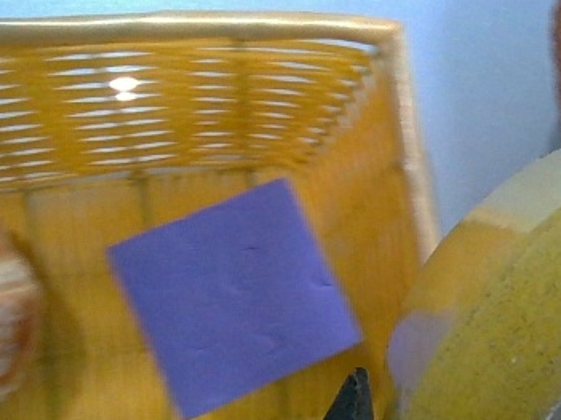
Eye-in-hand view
The image puts the spot at pixel 131,408 at a depth of 9.8 inches.
The tape near 501,331 sits 2.7 inches from the camera.
As the crow flies, the tape near 501,331 to the spot at pixel 210,390 is 5.4 inches.
Along the camera's viewing axis, the spot at pixel 339,106 is 9.6 inches out.
The distance between the lens and the spot at pixel 437,332 is 2.9 inches.
The straight-line distance between the spot at pixel 310,170 and the spot at pixel 437,332 is 7.8 inches.
From the spot at pixel 397,166 to the spot at pixel 131,408 it is 5.4 inches.
